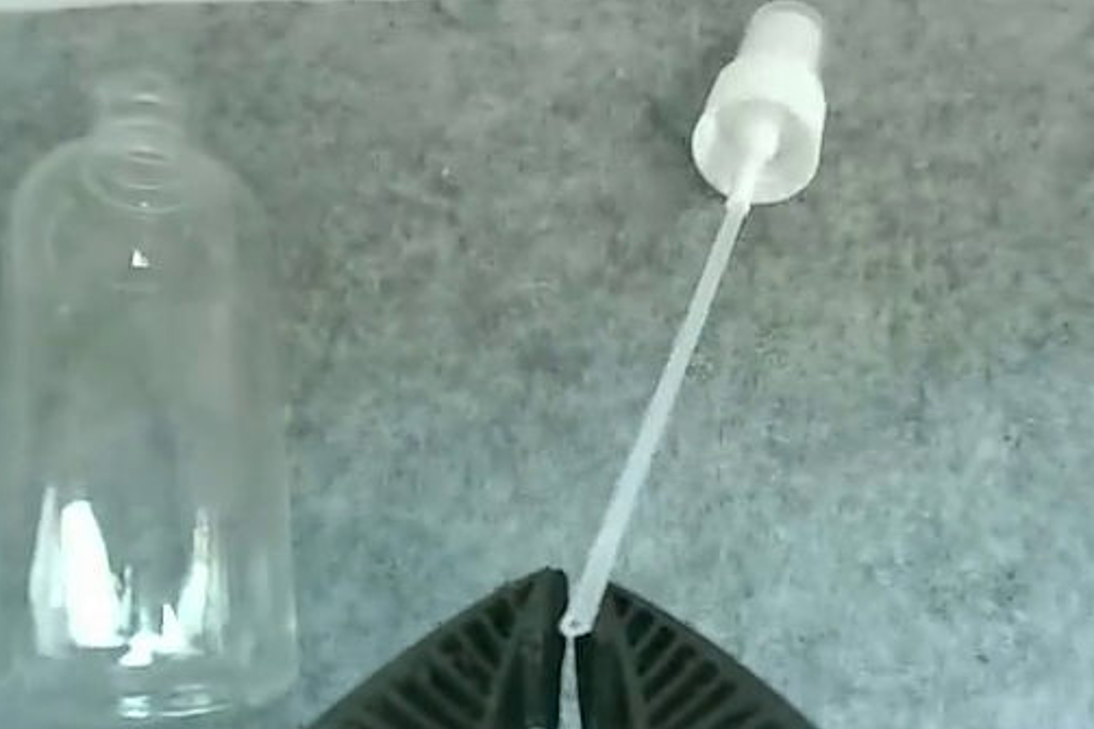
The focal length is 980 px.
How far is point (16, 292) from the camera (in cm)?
19.5
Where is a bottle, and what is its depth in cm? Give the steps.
Pixel: (144, 606)
Opposite edges: (6, 404), (277, 389)
Span in the image = √((277 − 6)² + (404 − 389)²) = 271 px
Actual span ≈ 5.1 cm
Depth = focal length × actual span / span in the image = 980 × 5.1 / 271 = 18.4 cm
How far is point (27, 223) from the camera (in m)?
0.201
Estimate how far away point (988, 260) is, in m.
0.194
